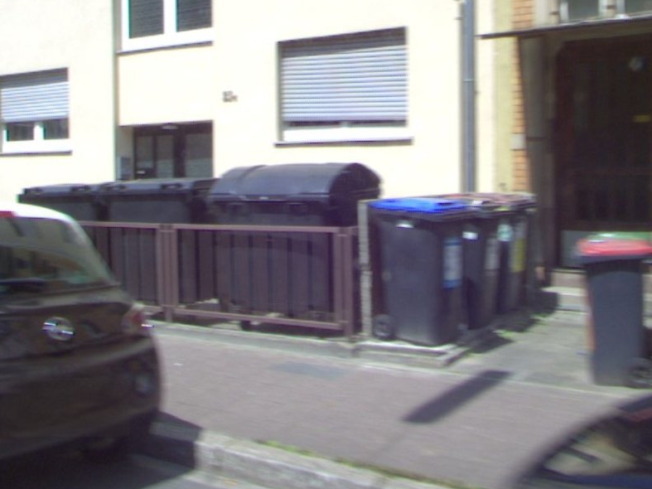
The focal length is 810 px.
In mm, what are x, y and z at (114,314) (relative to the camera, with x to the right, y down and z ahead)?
(-1087, 342, 4230)

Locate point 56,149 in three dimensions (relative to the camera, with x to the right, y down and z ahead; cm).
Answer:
(-442, -151, 1331)

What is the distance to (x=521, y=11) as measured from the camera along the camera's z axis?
8.75 metres

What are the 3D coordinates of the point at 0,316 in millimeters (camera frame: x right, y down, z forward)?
(-1509, 317, 3815)

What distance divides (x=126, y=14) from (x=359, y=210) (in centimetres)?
706

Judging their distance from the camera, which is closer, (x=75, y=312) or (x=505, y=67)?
(x=75, y=312)

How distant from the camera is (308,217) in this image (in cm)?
685

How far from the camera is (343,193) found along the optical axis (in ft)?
22.7

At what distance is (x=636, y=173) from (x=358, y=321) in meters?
3.68

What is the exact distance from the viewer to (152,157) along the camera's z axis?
12.9 m

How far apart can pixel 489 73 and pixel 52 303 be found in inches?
249

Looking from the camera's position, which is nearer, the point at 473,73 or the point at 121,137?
the point at 473,73

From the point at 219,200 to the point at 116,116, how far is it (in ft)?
19.3

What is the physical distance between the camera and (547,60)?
8564mm

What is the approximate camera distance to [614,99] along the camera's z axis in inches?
333

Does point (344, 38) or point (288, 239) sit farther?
point (344, 38)

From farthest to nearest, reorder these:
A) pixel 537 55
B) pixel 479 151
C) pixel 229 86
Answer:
1. pixel 229 86
2. pixel 479 151
3. pixel 537 55

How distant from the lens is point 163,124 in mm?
12367

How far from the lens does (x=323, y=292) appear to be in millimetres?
6875

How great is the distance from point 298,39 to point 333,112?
1039mm

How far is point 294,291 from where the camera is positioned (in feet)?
23.1

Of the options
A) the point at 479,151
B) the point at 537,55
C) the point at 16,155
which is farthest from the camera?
the point at 16,155

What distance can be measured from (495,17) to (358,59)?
1.89m
